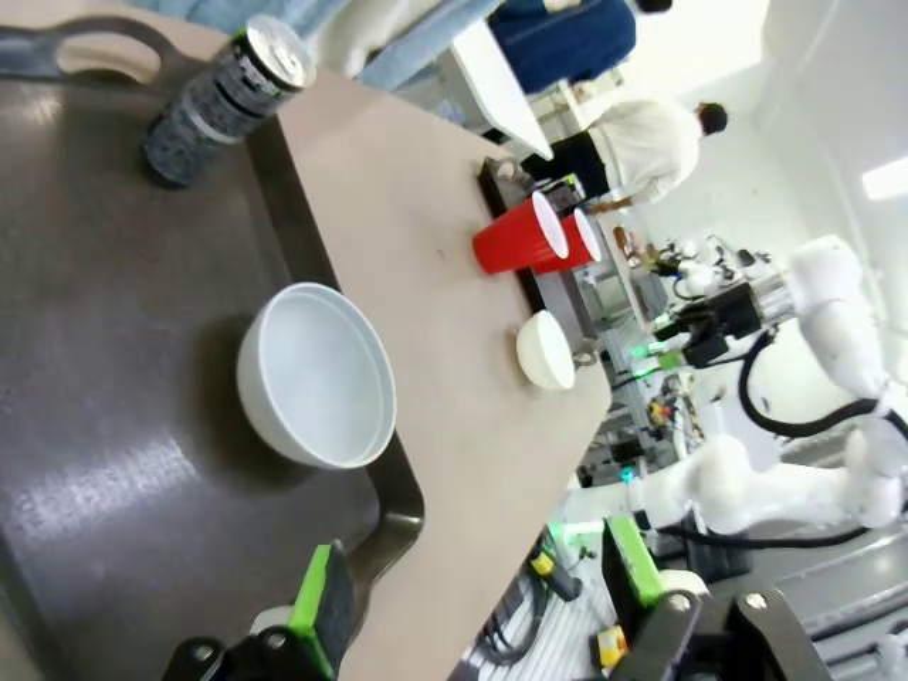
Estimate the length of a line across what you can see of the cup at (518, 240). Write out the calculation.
Physical span ≈ 7.7 cm
Endpoints: (502, 215), (534, 264)
Span in the image = √((534 - 502)² + (264 - 215)²) = 59 px
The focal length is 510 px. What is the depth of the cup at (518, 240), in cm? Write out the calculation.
Distance from the camera = focal length · physical span / span in the image = 510 · 7.7 / 59 = 66.6 cm
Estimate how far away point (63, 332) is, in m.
0.20
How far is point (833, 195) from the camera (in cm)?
287.1
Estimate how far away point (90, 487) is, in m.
0.19
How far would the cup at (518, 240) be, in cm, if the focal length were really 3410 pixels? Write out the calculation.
Distance from the camera = focal length · physical span / span in the image = 3410 · 7.7 / 59 = 445.0 cm
